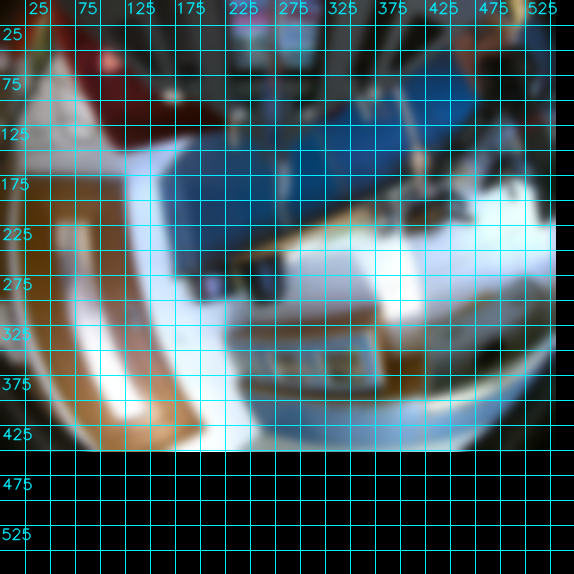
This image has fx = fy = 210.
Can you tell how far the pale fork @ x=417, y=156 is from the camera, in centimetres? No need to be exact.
Approximately 19 cm
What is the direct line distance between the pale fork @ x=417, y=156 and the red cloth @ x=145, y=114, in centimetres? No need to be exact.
Approximately 43 cm
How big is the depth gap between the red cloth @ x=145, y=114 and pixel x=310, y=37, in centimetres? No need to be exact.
Approximately 15 cm
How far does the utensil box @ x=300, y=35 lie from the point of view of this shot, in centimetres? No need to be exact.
Approximately 16 cm
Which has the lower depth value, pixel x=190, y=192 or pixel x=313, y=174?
Pixel x=313, y=174
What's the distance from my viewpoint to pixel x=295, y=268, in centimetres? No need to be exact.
Approximately 112 cm
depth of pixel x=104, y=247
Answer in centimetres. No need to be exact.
Approximately 101 cm
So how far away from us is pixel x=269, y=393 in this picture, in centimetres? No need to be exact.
Approximately 103 cm
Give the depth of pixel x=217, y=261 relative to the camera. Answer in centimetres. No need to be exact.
Approximately 102 cm
